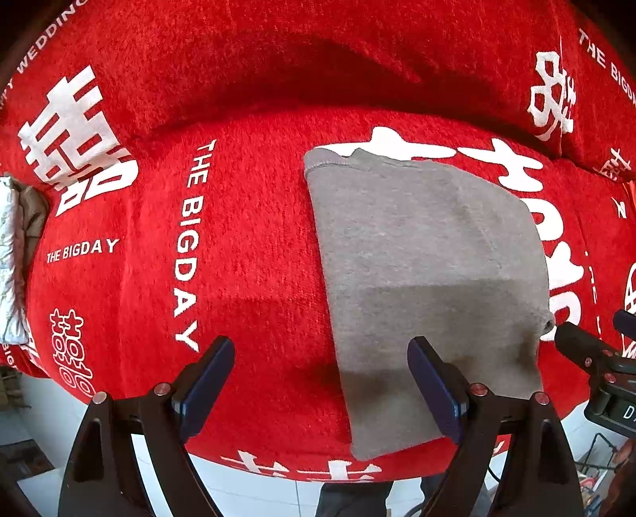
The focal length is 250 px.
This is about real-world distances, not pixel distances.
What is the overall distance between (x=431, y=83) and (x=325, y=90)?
146 millimetres

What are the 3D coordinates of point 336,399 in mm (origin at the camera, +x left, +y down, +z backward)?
(-16, 129, -222)

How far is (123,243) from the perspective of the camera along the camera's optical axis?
31.5cm

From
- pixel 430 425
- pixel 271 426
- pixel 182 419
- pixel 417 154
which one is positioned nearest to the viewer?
pixel 182 419

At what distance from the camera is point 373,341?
18.5 cm

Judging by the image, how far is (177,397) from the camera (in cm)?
7.1

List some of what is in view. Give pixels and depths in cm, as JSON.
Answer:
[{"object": "red sofa cover", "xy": [247, 223], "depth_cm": 27.4}]

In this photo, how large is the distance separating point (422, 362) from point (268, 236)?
0.693 ft

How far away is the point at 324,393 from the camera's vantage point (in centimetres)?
22.5

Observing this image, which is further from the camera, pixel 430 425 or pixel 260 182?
pixel 260 182

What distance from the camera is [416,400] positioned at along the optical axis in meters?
0.171

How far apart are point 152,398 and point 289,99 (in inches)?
14.46

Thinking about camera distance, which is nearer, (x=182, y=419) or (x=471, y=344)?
(x=182, y=419)

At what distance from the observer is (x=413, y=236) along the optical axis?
0.201 metres

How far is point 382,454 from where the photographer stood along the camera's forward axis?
171 millimetres

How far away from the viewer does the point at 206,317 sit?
250mm

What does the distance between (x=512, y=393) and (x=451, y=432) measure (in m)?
0.175

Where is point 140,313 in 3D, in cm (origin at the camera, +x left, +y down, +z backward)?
(24.8, 5.9, -27.1)
